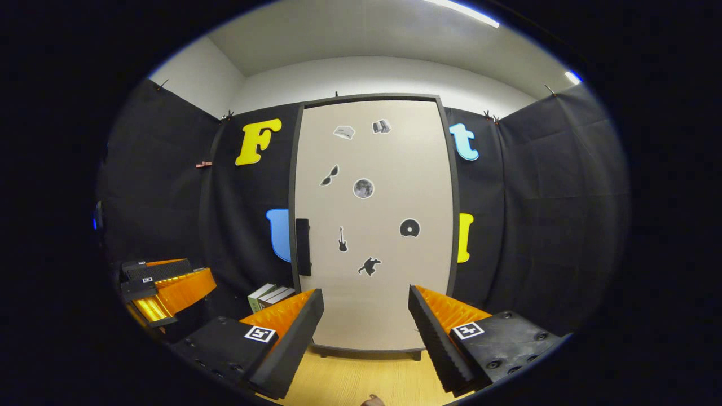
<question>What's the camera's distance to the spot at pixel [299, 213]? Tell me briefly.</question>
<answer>Roughly 410 millimetres.</answer>
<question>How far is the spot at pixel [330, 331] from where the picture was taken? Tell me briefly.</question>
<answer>Around 385 millimetres.</answer>
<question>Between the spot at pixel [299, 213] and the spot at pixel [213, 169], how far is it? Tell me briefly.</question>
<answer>approx 949 millimetres</answer>
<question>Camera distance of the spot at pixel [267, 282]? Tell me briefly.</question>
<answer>Close to 866 millimetres.</answer>
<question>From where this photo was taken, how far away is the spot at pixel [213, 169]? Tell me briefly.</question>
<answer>Somewhere near 837 millimetres.</answer>
